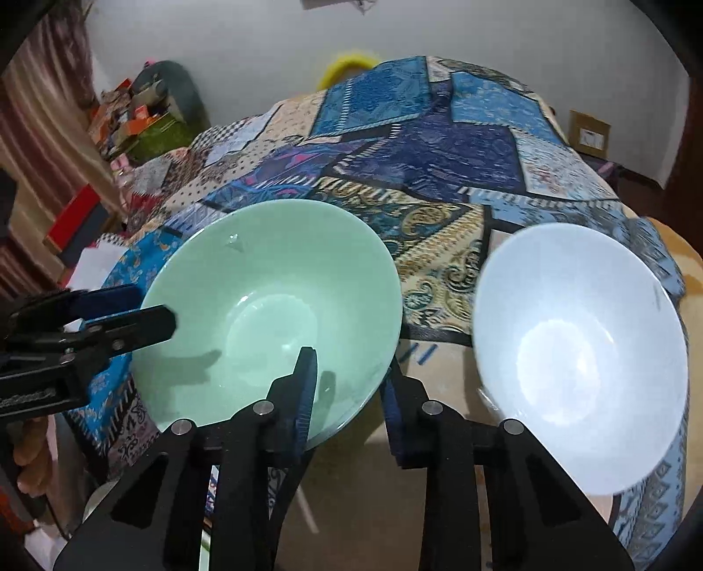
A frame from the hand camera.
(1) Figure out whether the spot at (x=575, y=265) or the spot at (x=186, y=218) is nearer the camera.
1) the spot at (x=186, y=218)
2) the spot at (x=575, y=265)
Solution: 2)
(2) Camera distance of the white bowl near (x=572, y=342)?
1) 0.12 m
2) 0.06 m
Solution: 1)
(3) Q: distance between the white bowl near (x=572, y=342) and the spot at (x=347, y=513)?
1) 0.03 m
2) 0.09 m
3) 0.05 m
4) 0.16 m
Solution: 4)
